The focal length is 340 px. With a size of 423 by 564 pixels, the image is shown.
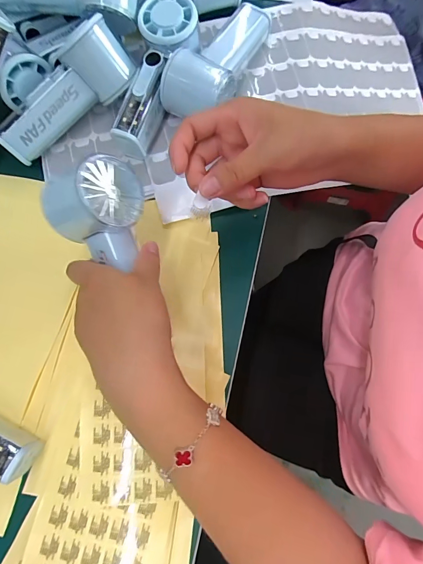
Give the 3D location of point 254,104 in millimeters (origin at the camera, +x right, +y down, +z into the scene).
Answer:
(32, -129, 252)

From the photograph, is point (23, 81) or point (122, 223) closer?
point (122, 223)

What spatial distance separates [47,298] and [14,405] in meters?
0.113

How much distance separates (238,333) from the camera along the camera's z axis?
0.325 meters

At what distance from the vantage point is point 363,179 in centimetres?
28.7

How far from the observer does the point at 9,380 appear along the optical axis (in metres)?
0.331

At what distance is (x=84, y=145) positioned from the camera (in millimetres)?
379

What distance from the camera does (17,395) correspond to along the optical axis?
323 millimetres

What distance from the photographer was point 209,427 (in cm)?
18.9

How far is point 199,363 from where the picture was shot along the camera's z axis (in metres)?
0.306

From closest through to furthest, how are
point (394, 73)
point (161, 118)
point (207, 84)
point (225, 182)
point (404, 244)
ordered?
point (404, 244), point (225, 182), point (207, 84), point (161, 118), point (394, 73)

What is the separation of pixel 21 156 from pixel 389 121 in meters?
0.345

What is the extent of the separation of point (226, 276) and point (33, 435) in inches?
8.65

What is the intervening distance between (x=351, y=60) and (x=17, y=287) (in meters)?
0.464

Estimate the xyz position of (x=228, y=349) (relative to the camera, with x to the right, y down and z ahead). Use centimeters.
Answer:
(1.7, 6.4, 31.8)

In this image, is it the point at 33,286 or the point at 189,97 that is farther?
the point at 33,286

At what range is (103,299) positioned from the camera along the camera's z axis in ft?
0.733

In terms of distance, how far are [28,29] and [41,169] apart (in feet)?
0.520

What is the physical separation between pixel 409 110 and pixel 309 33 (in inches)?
6.25

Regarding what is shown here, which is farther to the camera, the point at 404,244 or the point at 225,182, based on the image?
the point at 225,182

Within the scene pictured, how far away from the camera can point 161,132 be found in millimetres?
379

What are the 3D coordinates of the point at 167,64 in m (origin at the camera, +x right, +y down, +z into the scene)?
(-0.041, -0.204, 0.331)

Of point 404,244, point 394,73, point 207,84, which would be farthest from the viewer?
point 394,73
